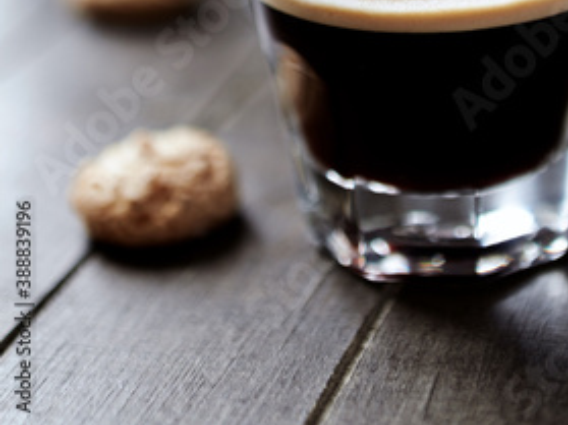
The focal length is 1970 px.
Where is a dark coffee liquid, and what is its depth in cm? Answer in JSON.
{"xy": [432, 37], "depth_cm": 31.2}
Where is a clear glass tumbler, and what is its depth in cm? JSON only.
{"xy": [434, 7], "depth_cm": 31.1}
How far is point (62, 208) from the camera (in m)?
0.350
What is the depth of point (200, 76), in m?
0.400
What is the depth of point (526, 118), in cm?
32.6
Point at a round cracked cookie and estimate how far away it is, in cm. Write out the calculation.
Pixel: (157, 188)
Edge pixels: (72, 204), (235, 173)
Apparent size = sqrt((235 - 72)^2 + (204 - 173)^2) = 166 px
Real size: about 2.9 cm
Depth = focal length * real size / apparent size = 1970 * 2.9 / 166 = 34.4 cm
